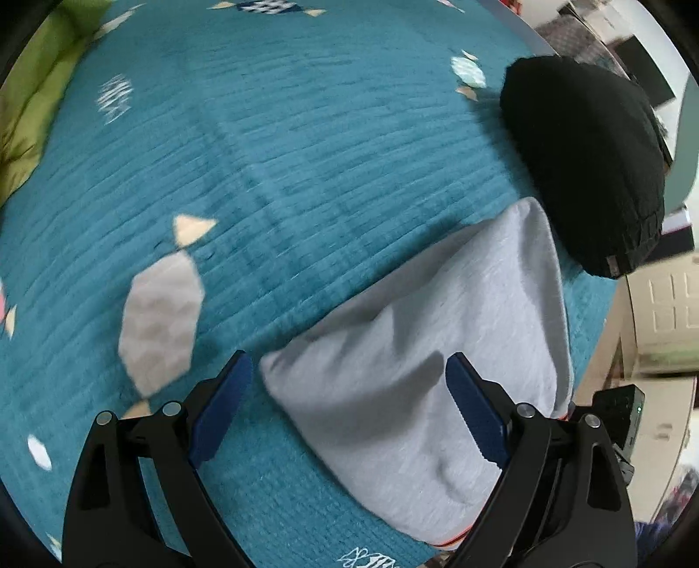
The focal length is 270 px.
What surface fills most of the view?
A blue-green quilted bed cover
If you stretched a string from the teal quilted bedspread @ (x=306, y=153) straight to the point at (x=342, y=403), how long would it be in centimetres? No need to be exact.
About 18 cm, straight-line.
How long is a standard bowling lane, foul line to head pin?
60 feet (about 18.3 m)
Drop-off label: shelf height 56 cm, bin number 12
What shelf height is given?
56 cm
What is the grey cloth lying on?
The blue patterned quilt
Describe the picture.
A two-fingered gripper is over a blue patterned quilt with a crumpled grey cloth on it, a rounded black fabric item nearby, and part of a cluttered room visible at the right.
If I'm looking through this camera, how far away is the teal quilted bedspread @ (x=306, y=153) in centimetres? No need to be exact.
19 cm.
